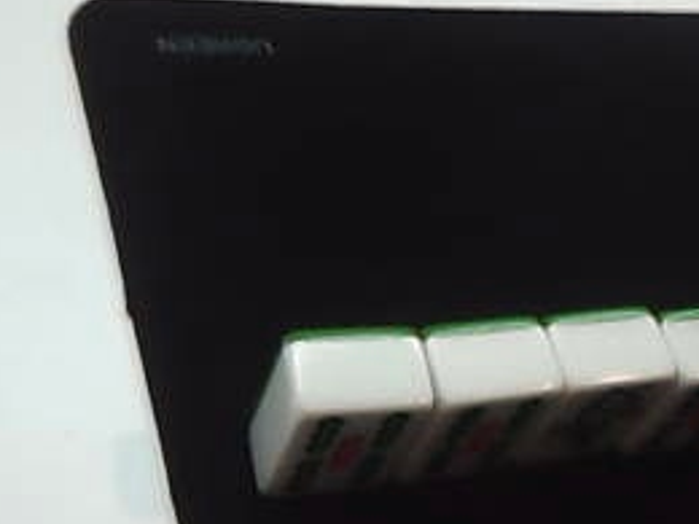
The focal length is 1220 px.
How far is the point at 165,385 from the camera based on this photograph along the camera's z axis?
1.036ft

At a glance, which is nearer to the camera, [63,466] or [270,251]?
[63,466]

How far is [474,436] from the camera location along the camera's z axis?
0.30m

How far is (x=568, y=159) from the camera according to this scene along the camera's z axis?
1.320 ft

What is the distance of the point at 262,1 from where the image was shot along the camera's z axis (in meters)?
0.41

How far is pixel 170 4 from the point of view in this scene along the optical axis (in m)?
0.40

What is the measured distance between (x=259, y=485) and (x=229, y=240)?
0.08 meters

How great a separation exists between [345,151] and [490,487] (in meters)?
0.12

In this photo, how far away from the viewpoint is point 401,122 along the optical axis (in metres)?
0.39

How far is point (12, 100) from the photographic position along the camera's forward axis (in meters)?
0.36

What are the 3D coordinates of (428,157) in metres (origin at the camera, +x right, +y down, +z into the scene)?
(0.025, -0.033, 0.386)

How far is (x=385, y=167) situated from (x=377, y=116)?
2.2 cm

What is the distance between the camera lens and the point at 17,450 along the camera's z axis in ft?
0.98

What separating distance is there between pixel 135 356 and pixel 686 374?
141mm

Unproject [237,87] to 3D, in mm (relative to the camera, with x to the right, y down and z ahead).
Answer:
(-34, -54, 383)

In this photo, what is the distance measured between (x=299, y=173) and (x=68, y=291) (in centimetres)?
7.8

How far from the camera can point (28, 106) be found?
0.36 m

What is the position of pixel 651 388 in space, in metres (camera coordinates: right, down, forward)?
(0.076, 0.032, 0.302)

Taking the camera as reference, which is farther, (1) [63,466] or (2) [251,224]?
(2) [251,224]
